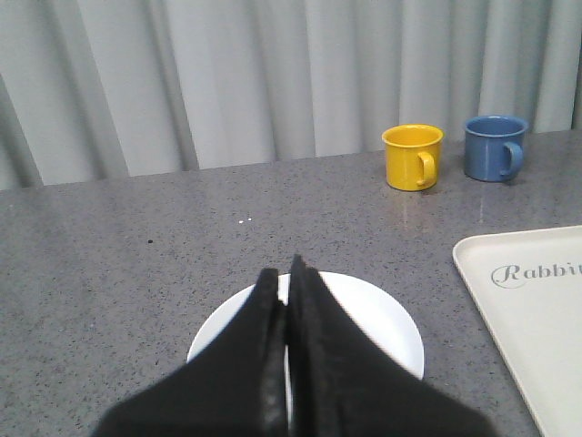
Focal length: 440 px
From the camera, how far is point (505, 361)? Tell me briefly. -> Somewhere near 0.34 metres.
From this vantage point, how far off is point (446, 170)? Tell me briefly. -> About 0.64 metres from the camera.
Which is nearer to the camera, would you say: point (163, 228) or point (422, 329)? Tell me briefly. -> Should be point (422, 329).
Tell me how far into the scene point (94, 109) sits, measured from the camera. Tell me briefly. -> Somewhere near 0.72 metres.
